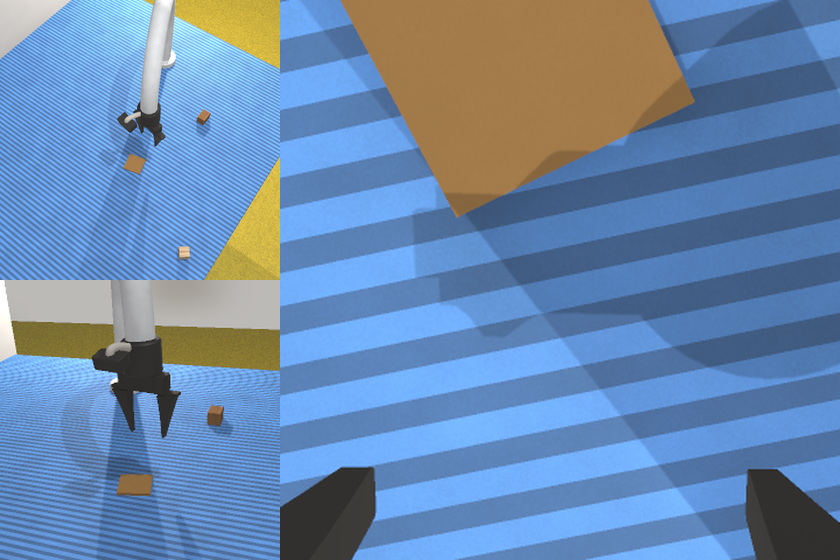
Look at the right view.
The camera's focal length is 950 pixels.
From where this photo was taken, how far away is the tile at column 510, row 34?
approx. 20.0 cm
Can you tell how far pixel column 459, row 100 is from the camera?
approx. 20.4 cm
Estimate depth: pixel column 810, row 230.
approx. 20.8 cm
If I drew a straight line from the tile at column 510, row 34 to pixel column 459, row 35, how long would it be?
approx. 1.1 cm
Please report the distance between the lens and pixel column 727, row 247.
approx. 21.1 cm
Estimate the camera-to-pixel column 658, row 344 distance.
approx. 21.8 cm
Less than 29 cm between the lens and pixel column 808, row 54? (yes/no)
yes
